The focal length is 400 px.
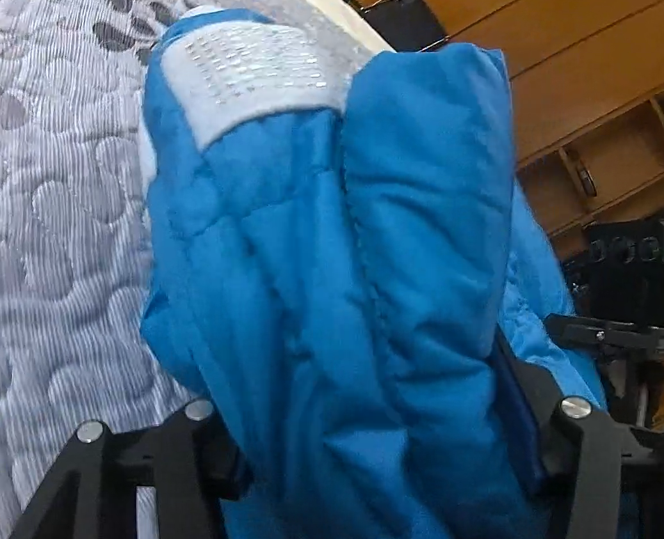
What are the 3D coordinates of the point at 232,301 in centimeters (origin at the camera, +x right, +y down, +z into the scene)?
(-2.1, 0.7, 8.3)

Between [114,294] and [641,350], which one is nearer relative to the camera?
[114,294]

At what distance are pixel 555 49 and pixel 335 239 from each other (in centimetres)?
188.9

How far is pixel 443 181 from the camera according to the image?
0.245 feet

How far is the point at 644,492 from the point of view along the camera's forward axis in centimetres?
5.7

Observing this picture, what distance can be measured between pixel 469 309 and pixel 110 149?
0.133 meters

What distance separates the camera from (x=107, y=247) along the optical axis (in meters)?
0.115

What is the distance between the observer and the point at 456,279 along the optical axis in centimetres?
7.6

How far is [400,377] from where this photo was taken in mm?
82

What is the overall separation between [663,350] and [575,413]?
13.1 centimetres

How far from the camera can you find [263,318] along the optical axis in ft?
0.271

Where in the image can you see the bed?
(1, 176)

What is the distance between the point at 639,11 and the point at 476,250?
2057mm

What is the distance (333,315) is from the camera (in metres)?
0.081

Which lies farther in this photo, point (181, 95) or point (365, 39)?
point (365, 39)

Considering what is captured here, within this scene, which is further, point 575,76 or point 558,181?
point 558,181

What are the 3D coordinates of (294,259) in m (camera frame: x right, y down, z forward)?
(-0.008, -0.002, 0.084)

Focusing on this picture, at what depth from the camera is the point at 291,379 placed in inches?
3.36
